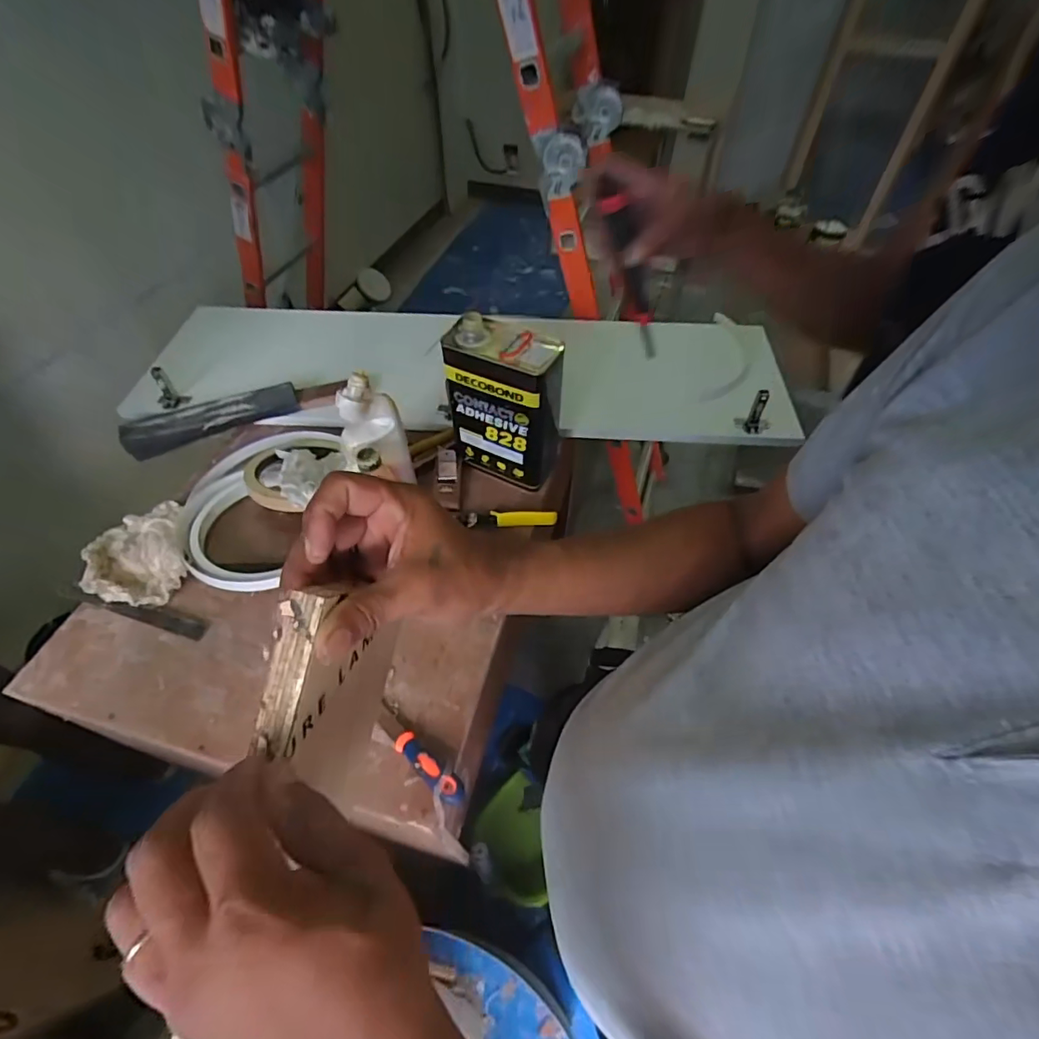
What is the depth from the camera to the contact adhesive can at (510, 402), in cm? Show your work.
Edges: (503, 319), (503, 481)
Real size parallel to the image plane ≈ 25.5 cm
Size in the image = 481 - 319 = 162 px
Focal length ≈ 520 px
Depth = focal length · real size / size in the image = 520 · 25.5 / 162 = 81.9 cm
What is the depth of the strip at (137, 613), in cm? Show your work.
Edges: (70, 587), (206, 632)
Real size parallel to the image plane ≈ 20.6 cm
Size in the image = √((206 - 70)² + (632 - 587)²) = 143 px
Depth = focal length · real size / size in the image = 520 · 20.6 / 143 = 74.9 cm
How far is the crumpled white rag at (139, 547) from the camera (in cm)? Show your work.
Edges: (81, 553), (183, 554)
Real size parallel to the image plane ≈ 15.6 cm
Size in the image = √((183 - 81)² + (554 - 553)²) = 102 px
Depth = focal length · real size / size in the image = 520 · 15.6 / 102 = 79.5 cm
